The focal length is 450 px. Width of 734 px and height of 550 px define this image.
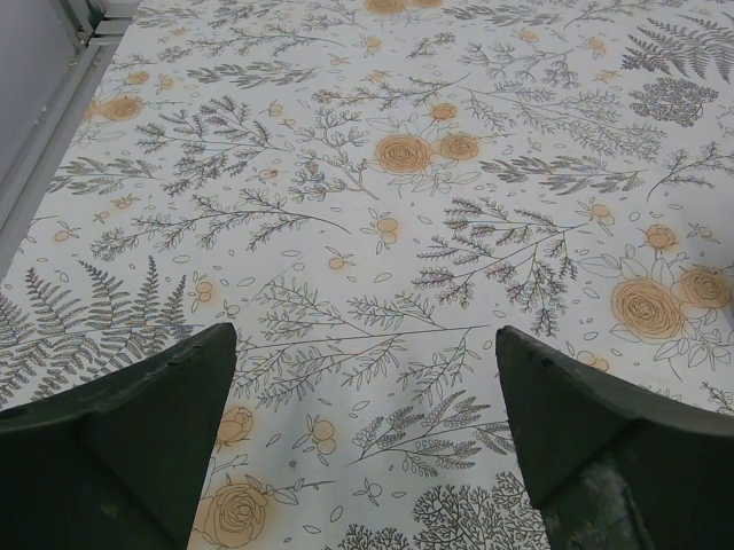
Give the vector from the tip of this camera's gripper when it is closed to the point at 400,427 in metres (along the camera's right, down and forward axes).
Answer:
(0.018, 0.053, 0.069)

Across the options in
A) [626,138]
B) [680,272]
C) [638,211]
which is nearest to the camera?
[680,272]

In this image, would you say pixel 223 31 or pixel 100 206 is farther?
pixel 223 31

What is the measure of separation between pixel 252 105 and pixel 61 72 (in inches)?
8.64

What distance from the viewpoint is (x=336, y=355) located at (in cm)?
23.8

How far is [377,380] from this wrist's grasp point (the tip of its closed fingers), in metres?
0.088

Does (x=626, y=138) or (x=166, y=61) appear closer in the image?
(x=626, y=138)

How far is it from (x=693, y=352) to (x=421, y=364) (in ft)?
0.480

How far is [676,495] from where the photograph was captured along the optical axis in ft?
0.205

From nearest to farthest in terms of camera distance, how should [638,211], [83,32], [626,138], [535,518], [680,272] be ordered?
[535,518], [680,272], [638,211], [626,138], [83,32]

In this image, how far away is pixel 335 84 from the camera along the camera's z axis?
14.12 inches

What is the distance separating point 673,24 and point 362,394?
0.438m

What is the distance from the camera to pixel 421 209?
290 millimetres

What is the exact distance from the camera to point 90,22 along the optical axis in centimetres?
44.5

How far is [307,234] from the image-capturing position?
280 millimetres

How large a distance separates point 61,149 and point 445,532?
1.178ft

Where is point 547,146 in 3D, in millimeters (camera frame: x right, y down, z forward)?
(129, -96, 320)

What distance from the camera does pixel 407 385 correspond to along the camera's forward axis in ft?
0.752

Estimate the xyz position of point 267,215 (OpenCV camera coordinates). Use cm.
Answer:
(-6.5, -4.1, 28.8)

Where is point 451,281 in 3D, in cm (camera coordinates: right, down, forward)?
(4.8, 0.1, 26.1)

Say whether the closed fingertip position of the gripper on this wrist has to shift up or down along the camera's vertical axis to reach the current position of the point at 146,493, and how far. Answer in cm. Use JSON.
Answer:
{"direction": "down", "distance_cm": 2.5}

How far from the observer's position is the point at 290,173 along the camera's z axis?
1.008ft

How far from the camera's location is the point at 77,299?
0.845ft

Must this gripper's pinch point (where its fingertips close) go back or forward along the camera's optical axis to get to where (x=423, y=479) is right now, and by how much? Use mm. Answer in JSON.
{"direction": "forward", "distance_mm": 56}

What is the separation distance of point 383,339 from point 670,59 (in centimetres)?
35.5

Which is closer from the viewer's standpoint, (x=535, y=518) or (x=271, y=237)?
(x=535, y=518)

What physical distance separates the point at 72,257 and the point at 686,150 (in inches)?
16.51
